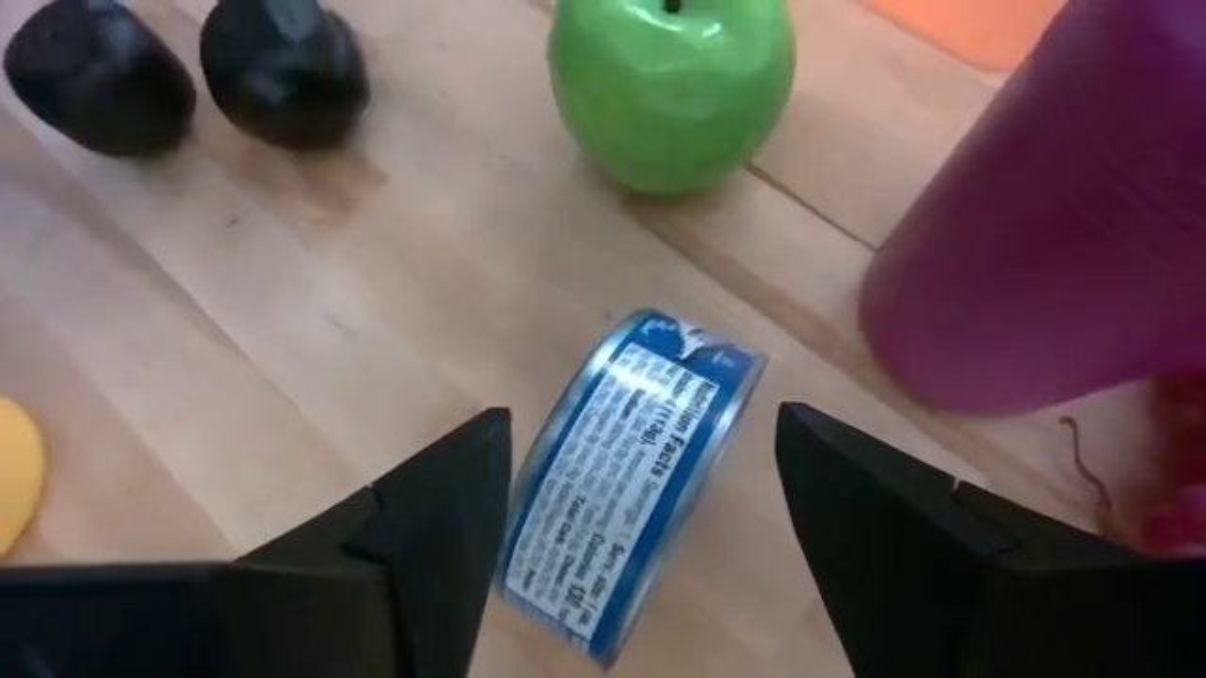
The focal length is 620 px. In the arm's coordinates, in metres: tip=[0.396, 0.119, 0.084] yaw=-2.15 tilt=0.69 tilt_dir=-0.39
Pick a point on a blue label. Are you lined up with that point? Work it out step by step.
Blue label: pixel (632, 481)
Going straight down, the gripper lands at: (663, 446)
Error right in the image ≈ -0.006 m
Error up in the image ≈ -0.007 m
Image right, in the arm's axes = (cos(yaw), sin(yaw)) = (cos(-2.15), sin(-2.15)) = (-0.547, -0.837)
Image up, in the arm's axes = (-sin(yaw), cos(yaw)) = (0.837, -0.547)
Move = error right × image right + error up × image up = -0.006 × (-0.547, -0.837) + (-0.007) × (0.837, -0.547) = (-0.003, 0.009) m
Target = tip + move = (0.396, 0.119) + (-0.003, 0.009) = (0.393, 0.128) m
Distance to move = √((-0.003)² + 0.009²) = 0.009 m
Lined up (within 0.02 m)? 0.009 < 0.02, so yes
